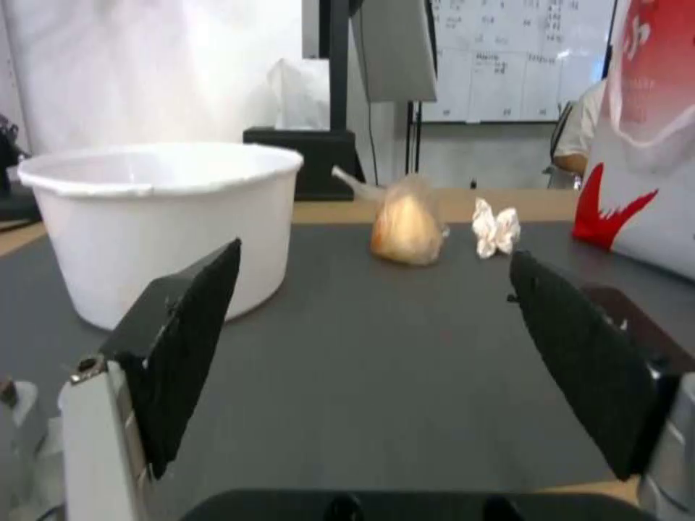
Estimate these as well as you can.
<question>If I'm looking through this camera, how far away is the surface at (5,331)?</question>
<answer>The estimated depth of the surface at (5,331) from the camera is 254 mm.</answer>
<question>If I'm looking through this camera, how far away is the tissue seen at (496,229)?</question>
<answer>The estimated depth of the tissue seen at (496,229) from the camera is 428 mm.</answer>
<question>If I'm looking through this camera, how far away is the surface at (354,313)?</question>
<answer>The estimated depth of the surface at (354,313) from the camera is 301 mm.</answer>
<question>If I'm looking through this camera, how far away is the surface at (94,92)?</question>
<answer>The estimated depth of the surface at (94,92) from the camera is 673 mm.</answer>
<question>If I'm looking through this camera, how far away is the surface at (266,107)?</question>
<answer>The estimated depth of the surface at (266,107) from the camera is 713 mm.</answer>
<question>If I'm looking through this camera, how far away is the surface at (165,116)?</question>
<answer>The estimated depth of the surface at (165,116) from the camera is 698 mm.</answer>
